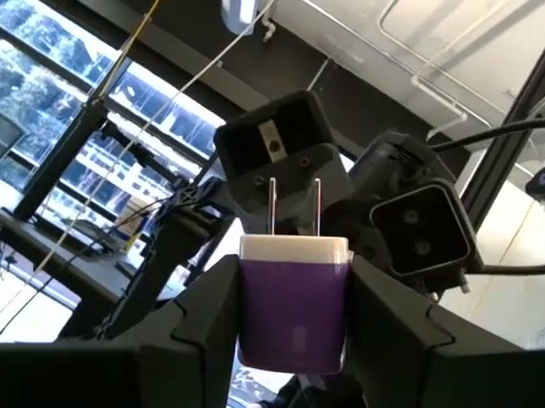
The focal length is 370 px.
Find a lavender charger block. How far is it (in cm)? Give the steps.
Pixel: (294, 265)
Opposite edges: (291, 372), (294, 236)
Apparent size = √((294 − 291)² + (372 − 236)²) = 136 px
Real size ≈ 3.5 cm
Depth = focal length × real size / apparent size = 370 × 3.5 / 136 = 9.5 cm
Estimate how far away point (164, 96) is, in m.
3.30
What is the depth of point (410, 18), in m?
2.60
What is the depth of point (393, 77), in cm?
318.4
